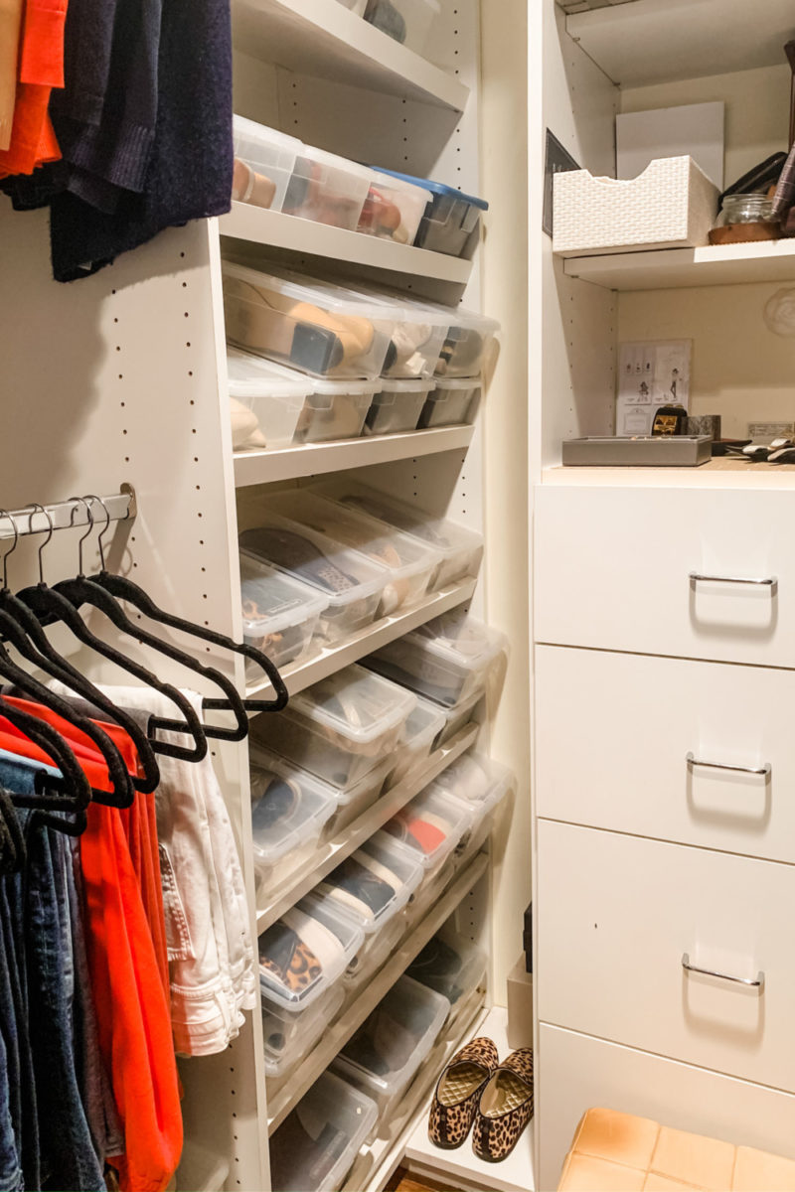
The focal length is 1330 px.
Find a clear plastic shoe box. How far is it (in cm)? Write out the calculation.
Pixel: (305, 323)
Edge pixels: (225, 294), (387, 352)
Apparent span = √((387 - 225)² + (352 - 294)²) = 172 px
Physical span ≈ 25.9 cm
Distance from the camera = focal length · physical span / apparent span = 1330 · 25.9 / 172 = 200.3 cm
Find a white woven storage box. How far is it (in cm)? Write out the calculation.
Pixel: (633, 210)
Edge pixels: (555, 220), (716, 199)
Apparent span = √((716 - 555)² + (220 - 199)²) = 162 px
Physical span ≈ 25.9 cm
Distance from the camera = focal length · physical span / apparent span = 1330 · 25.9 / 162 = 212.6 cm
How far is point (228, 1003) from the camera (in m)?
1.779
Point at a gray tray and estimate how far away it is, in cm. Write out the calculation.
Pixel: (638, 452)
Edge pixels: (562, 453), (711, 449)
Apparent span = √((711 - 562)² + (453 - 449)²) = 149 px
Physical span ≈ 24.9 cm
Distance from the camera = focal length · physical span / apparent span = 1330 · 24.9 / 149 = 222.3 cm
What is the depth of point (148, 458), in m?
1.852
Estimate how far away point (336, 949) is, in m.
2.117
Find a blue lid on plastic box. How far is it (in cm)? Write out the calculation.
Pixel: (435, 187)
Edge pixels: (374, 166), (488, 205)
Apparent span = √((488 - 374)² + (205 - 166)²) = 120 px
Physical span ≈ 21.1 cm
Distance from the camera = focal length · physical span / apparent span = 1330 · 21.1 / 120 = 233.9 cm
